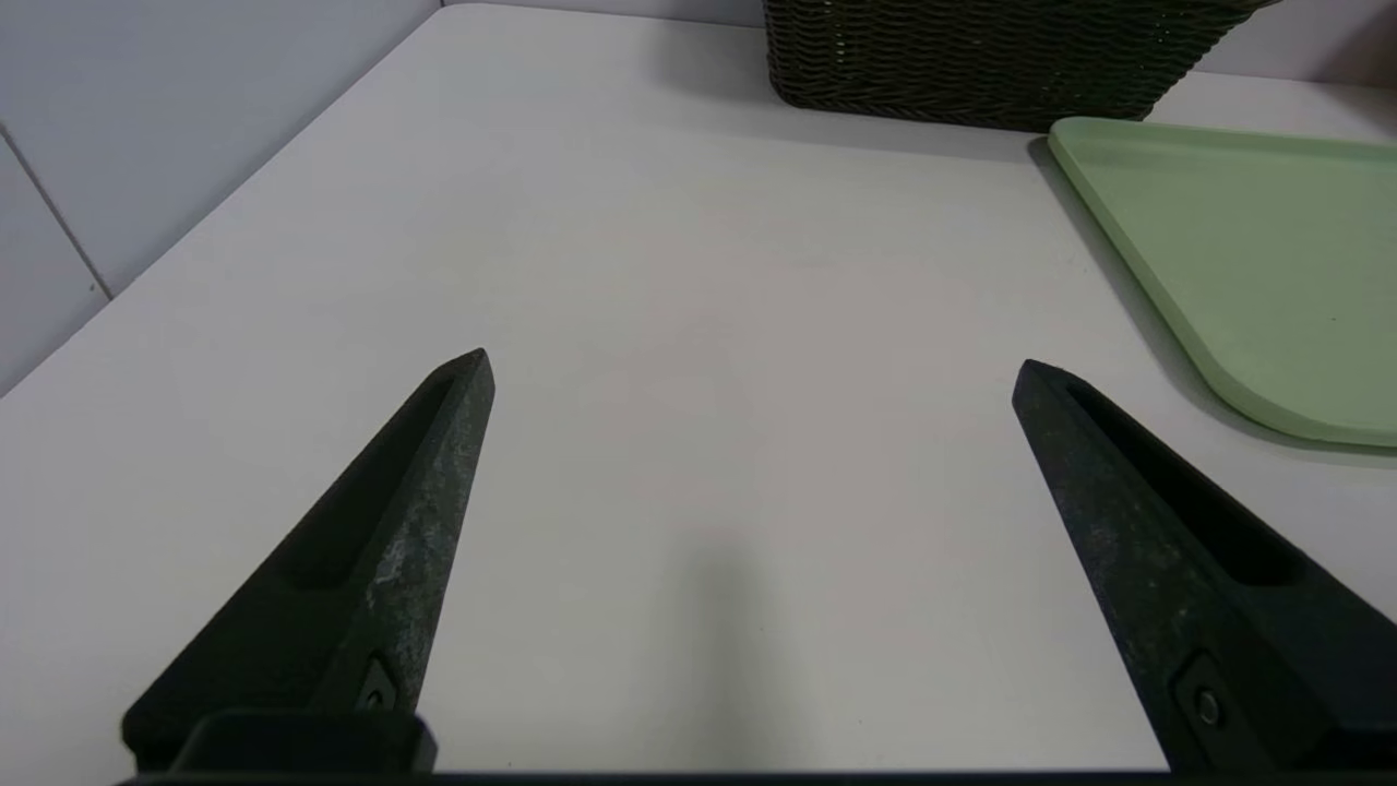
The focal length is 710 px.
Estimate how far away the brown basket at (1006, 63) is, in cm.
40.3
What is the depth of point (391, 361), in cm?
25.6
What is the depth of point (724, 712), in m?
0.173
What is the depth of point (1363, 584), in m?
0.211
